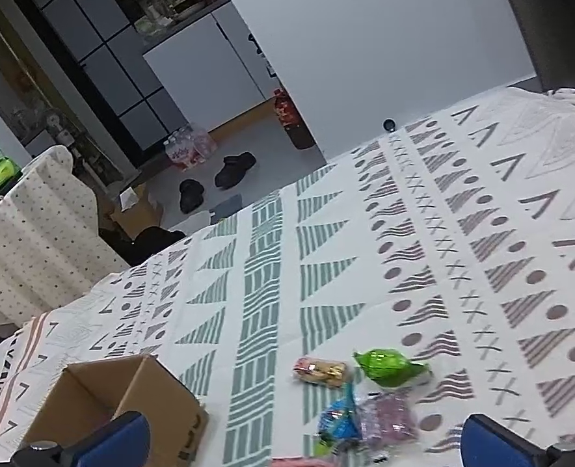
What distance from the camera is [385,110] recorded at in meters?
1.654

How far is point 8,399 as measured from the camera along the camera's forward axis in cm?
75.7

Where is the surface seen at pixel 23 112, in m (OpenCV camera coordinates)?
(-1.845, -0.903, 2.992)

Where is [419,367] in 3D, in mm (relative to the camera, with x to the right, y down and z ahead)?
(98, 99, 342)

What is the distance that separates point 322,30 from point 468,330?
1.353 metres

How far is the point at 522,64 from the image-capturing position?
151.9cm

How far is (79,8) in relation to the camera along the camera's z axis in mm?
2960

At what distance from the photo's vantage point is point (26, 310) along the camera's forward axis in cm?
104.6

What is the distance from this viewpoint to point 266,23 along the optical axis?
1491mm

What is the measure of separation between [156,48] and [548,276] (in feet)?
9.007

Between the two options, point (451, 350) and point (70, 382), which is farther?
point (70, 382)

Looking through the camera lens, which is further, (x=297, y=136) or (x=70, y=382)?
(x=297, y=136)

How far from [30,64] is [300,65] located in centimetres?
256.2

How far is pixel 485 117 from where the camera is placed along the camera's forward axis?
602 mm

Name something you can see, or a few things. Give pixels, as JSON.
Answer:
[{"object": "clear purplish packet", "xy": [388, 421]}]

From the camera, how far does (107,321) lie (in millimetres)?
779

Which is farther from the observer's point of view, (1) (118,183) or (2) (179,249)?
(1) (118,183)

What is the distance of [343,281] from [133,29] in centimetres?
314.6
